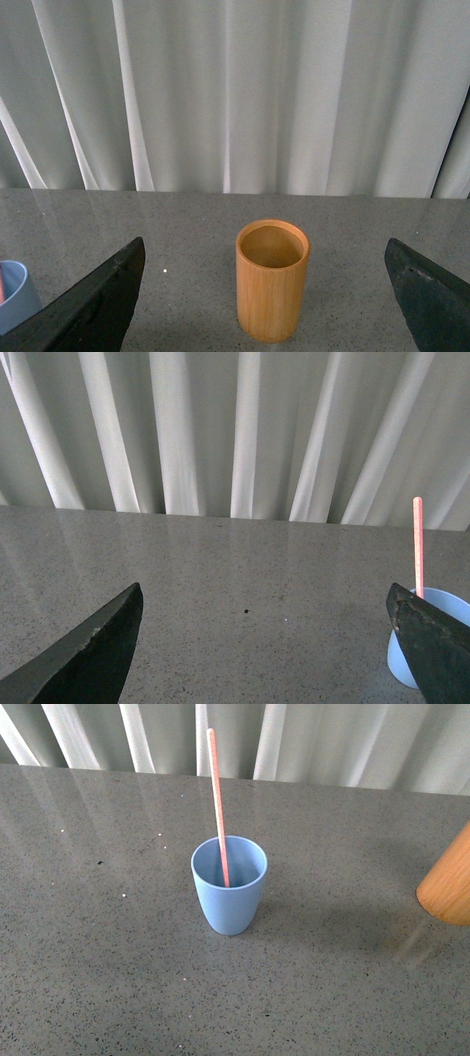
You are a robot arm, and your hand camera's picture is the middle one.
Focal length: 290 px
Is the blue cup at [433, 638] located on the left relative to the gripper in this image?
no
